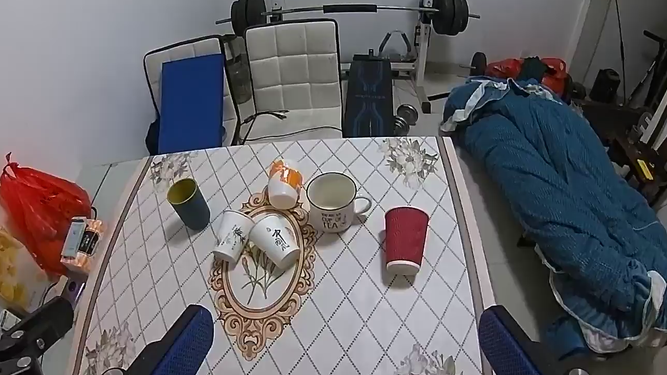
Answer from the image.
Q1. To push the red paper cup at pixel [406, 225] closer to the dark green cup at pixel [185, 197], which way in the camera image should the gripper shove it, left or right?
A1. left

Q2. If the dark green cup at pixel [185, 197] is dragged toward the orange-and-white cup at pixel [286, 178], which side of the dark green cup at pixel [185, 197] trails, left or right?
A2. left

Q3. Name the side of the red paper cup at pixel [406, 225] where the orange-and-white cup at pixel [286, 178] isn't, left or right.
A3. right

